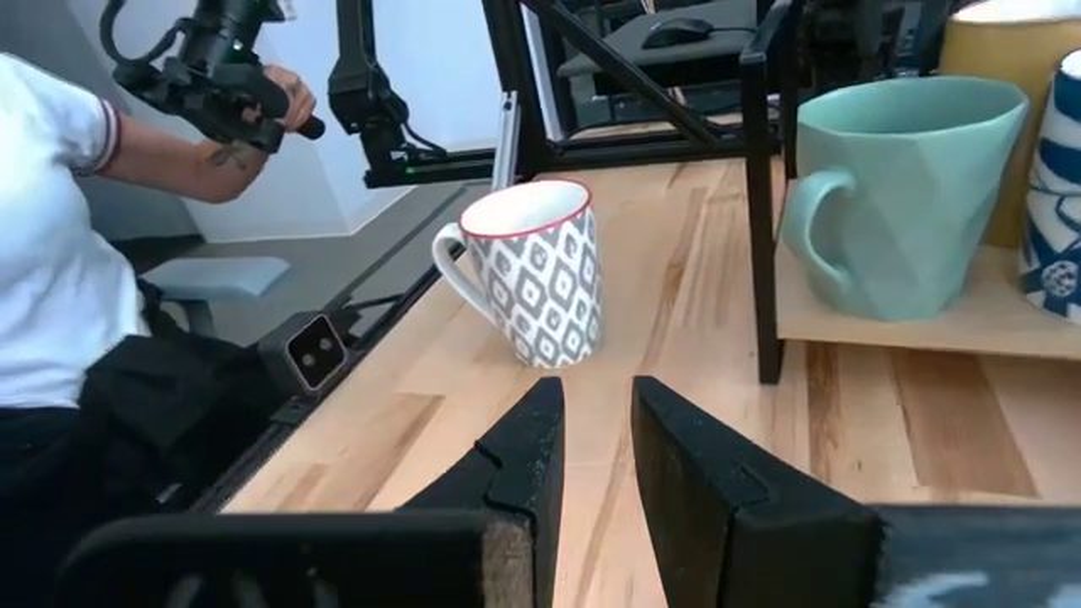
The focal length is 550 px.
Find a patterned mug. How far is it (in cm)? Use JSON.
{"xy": [546, 272], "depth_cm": 32.2}
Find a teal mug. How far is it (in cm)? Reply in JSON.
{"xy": [906, 141], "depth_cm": 21.5}
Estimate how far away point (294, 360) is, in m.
0.371
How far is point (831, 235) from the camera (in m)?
0.257
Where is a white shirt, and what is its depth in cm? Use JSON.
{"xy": [61, 335], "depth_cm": 57.6}
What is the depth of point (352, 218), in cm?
300.1
